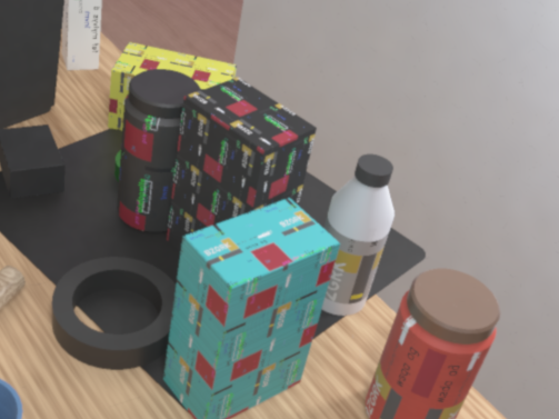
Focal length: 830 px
Judging by eye, the spot at pixel (221, 209) is 72.5 centimeters from the camera.
Comparing how far the box at pixel (30, 161) and the spot at pixel (97, 3) are from the camera, the nearer is the box at pixel (30, 161).
In this image, the depth of the spot at pixel (341, 322) is roughly 76.1 centimeters.
Of the two, the spot at pixel (517, 123) and the spot at pixel (450, 407), the one nearest the camera is the spot at pixel (450, 407).
Looking through the camera, the spot at pixel (491, 90) is about 106.3 centimeters away.
